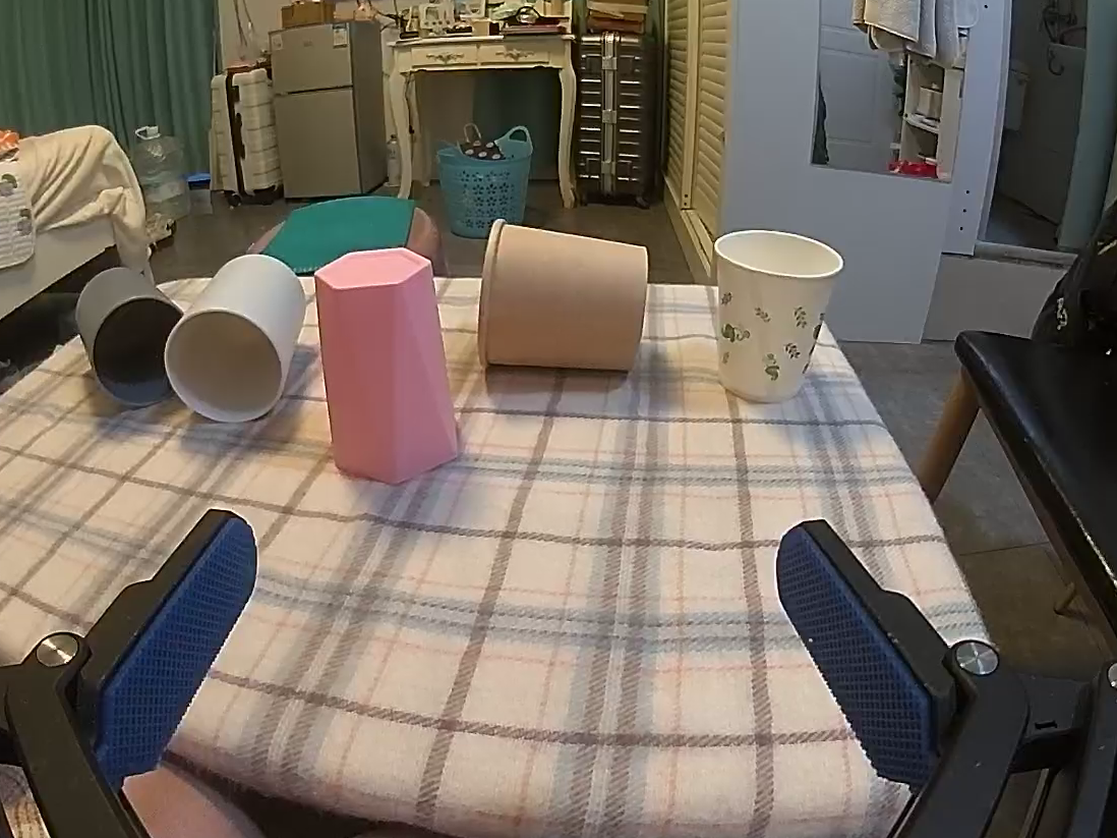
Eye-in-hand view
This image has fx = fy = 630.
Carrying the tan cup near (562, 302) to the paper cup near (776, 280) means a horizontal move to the right in the frame.
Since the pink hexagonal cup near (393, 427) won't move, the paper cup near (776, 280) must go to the left in the image to meet it.
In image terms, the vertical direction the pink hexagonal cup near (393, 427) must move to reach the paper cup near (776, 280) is up.
